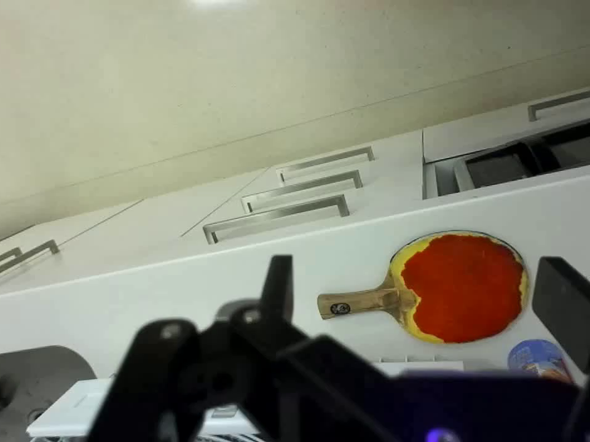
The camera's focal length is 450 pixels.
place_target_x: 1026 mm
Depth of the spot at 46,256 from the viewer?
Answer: 1113 millimetres.
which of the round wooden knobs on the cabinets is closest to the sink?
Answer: none, they're silver bar handles
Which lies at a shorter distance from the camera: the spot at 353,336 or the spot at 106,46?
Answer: The spot at 353,336.
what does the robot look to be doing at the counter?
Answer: probably reaching for the paddle
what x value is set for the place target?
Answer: 1026 mm
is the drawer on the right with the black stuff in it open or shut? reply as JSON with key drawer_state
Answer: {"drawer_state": "open"}
